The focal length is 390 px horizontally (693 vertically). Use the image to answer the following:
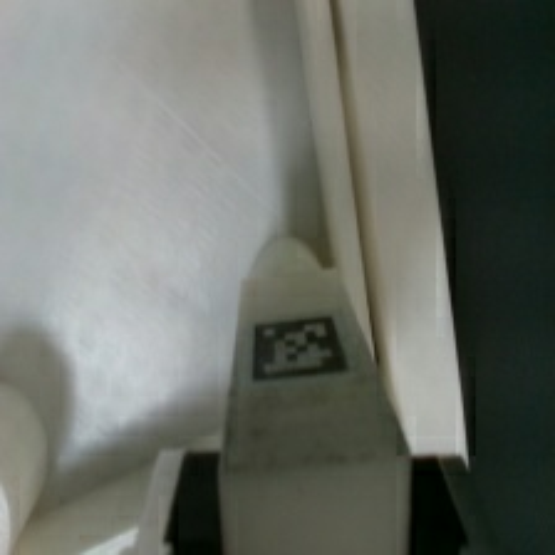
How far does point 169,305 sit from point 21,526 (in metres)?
0.065

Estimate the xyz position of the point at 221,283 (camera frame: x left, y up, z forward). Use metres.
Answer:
(0.023, -0.002, 0.149)

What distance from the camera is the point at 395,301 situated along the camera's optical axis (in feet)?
0.412

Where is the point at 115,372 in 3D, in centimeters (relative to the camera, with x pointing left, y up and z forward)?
(6.4, -2.2, 15.1)

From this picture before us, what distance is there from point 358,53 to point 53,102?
0.104m

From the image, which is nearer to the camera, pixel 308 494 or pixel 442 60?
pixel 308 494

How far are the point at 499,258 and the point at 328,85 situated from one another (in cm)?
8.8

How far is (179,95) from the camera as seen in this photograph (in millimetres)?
138

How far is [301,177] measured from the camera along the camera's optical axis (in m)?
0.145

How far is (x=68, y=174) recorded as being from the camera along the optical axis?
0.459 feet

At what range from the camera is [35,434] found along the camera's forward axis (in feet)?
0.484

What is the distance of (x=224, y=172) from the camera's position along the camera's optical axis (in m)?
0.143

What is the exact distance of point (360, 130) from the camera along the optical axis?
117 millimetres

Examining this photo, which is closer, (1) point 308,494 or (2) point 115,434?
(1) point 308,494

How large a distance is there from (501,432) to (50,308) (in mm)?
183

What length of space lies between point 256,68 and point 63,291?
8.5cm

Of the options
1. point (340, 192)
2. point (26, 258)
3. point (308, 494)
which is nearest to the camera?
point (308, 494)

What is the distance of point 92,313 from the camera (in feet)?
0.483

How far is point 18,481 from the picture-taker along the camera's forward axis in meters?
0.135

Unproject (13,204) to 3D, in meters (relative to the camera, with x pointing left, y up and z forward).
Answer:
(0.096, 0.014, 0.140)

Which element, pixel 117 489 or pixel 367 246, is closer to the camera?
pixel 367 246

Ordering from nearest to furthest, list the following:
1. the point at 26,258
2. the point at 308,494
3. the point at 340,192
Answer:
1. the point at 308,494
2. the point at 340,192
3. the point at 26,258
